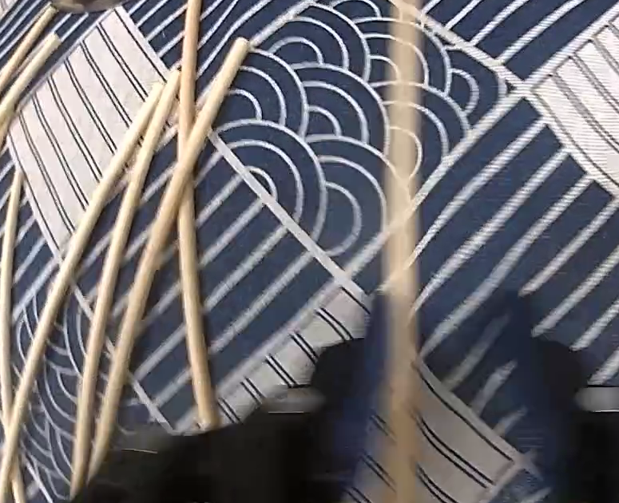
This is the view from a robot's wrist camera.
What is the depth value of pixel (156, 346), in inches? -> 5.9 inches
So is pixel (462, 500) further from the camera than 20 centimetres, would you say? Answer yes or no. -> No
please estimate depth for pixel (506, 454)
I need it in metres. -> 0.118 metres
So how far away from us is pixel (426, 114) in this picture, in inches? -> 5.4 inches
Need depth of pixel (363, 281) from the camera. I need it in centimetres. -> 13.5 centimetres
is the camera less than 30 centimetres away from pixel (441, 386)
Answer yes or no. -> Yes
